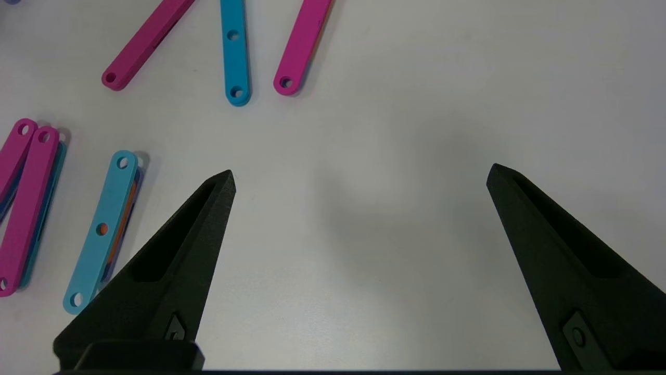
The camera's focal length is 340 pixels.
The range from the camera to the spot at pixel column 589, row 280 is 7 centimetres.
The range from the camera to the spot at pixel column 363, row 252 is 23 centimetres.
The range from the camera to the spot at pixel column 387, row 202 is 23 centimetres.
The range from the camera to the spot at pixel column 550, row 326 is 9 centimetres.
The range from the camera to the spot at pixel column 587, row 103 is 23 centimetres.
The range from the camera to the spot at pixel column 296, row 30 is 25 centimetres.
